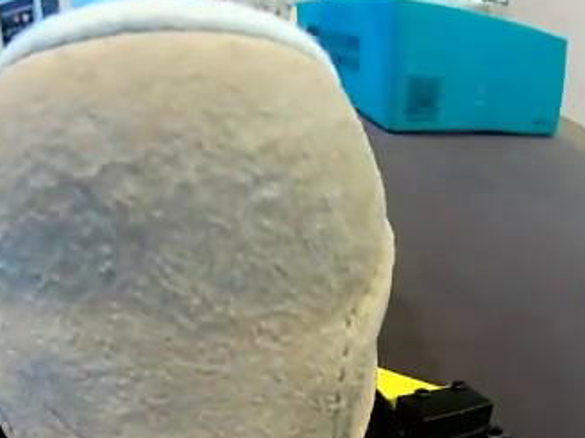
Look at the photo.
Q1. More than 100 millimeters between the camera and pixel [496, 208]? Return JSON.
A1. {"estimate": true}

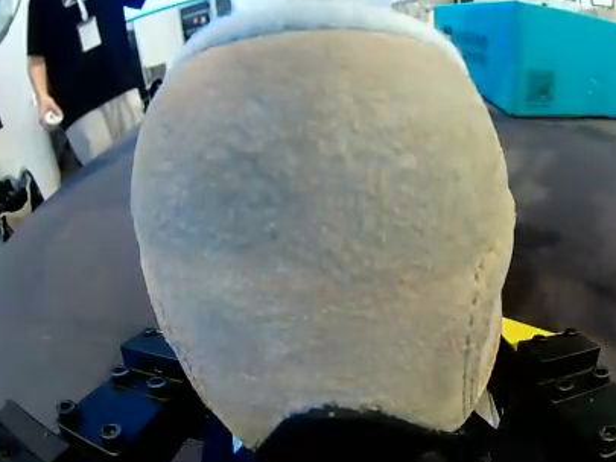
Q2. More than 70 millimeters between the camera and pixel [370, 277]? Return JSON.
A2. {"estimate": false}

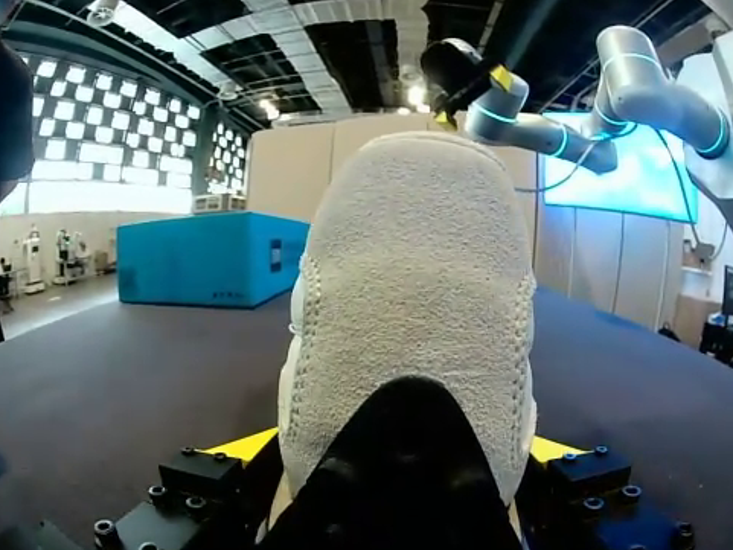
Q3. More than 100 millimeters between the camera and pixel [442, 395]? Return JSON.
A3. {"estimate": false}

